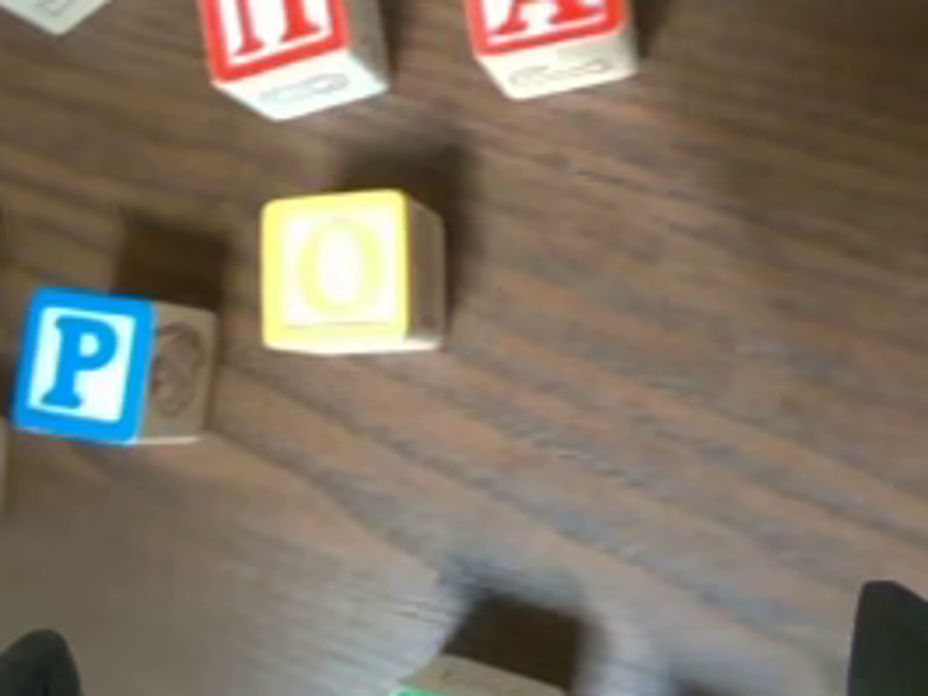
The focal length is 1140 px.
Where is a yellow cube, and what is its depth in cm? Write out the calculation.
Pixel: (355, 243)
Endpoints: (264, 271), (442, 271)
Size in pixels = 442 - 264 = 178 px
True size ≈ 3.6 cm
Distance from the camera = focal length × true size / size in pixels = 1140 × 3.6 / 178 = 23.1 cm
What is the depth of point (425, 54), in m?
0.256
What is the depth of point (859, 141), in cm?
22.9
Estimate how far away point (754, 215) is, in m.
0.233
